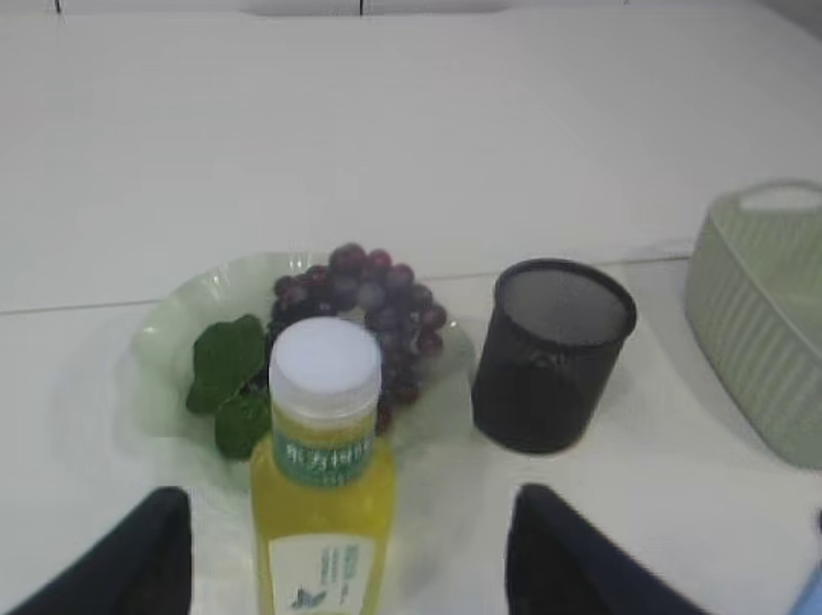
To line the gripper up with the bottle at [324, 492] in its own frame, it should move 0.008 m left and 0.088 m down.
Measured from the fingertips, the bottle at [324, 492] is 0.174 m away.
